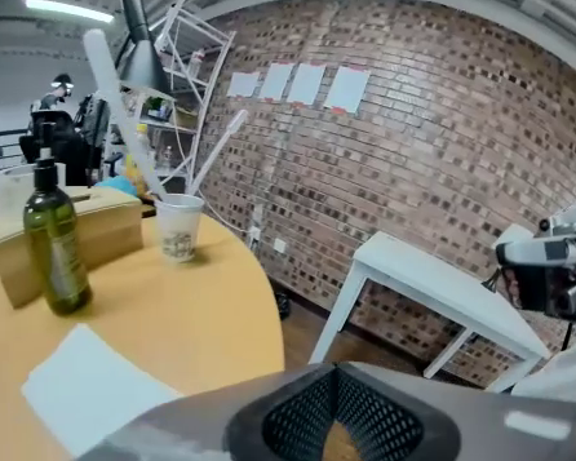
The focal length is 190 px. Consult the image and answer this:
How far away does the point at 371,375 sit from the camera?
0.075 metres

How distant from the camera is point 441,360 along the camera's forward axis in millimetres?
827

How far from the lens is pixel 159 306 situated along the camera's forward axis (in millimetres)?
213

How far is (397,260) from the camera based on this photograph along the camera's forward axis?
0.610 m

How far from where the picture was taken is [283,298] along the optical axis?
1.298m

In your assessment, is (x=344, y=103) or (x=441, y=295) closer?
(x=441, y=295)

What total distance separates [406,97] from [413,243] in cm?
85.4

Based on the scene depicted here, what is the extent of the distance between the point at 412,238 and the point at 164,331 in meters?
1.150

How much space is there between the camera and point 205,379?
5.71 inches

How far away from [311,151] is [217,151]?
1002 mm

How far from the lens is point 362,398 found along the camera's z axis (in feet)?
0.214

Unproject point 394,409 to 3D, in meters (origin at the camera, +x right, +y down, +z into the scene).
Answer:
(0.037, 0.065, 0.046)

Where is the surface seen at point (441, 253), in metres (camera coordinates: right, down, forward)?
(0.848, 0.104, 0.881)

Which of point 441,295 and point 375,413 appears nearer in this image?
point 375,413

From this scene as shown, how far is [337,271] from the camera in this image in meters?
1.241

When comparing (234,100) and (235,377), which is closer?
(235,377)

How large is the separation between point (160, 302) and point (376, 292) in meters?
1.186

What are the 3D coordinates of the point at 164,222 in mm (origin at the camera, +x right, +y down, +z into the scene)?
(-182, -16, 278)

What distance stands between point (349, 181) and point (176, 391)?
3.925 feet

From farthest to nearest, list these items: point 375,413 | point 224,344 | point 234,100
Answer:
point 234,100
point 224,344
point 375,413

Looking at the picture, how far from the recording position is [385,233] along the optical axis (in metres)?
1.050

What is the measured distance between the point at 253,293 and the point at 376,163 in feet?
3.469

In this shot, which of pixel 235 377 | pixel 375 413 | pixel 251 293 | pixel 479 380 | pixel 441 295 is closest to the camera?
pixel 375 413
